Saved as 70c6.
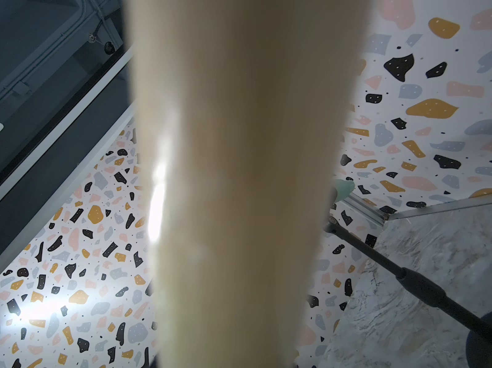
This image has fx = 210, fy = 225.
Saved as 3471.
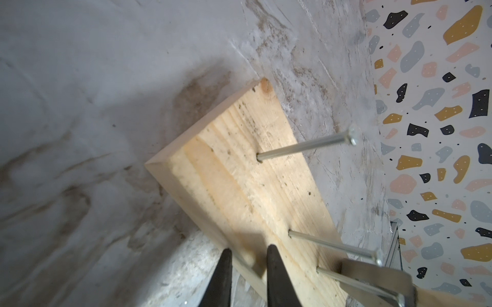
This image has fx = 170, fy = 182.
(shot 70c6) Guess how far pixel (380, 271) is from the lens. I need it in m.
0.557 m.
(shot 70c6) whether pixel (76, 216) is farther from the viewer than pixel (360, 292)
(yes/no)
Yes.
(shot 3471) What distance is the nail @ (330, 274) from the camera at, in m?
0.132 m.
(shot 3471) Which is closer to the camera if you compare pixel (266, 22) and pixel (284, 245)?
Pixel (284, 245).
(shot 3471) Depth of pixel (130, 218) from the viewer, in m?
0.088 m.
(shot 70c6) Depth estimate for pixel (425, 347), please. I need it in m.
0.369 m.
